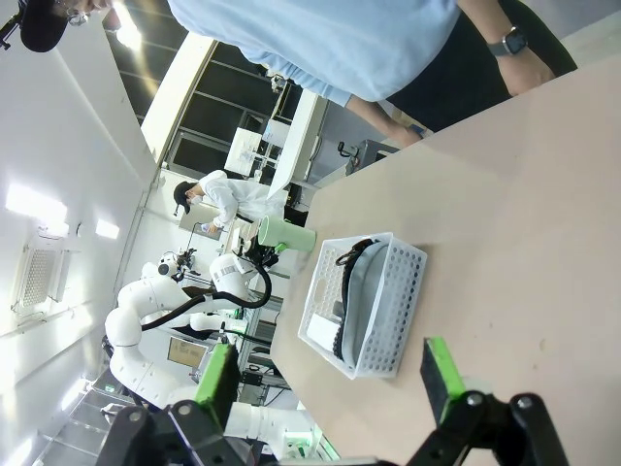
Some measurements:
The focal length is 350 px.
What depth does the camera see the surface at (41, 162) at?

About 2.33m.

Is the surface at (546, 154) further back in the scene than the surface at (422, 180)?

no

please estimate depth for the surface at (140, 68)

Estimated at 4.31m.

